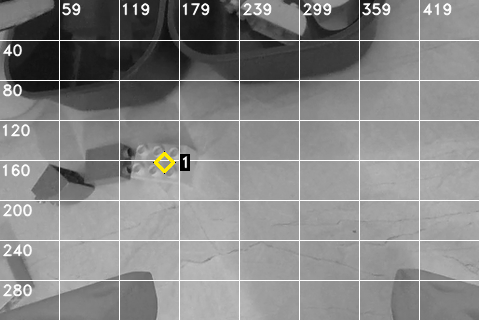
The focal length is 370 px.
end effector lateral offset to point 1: left 0.086 m
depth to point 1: 0.301 m
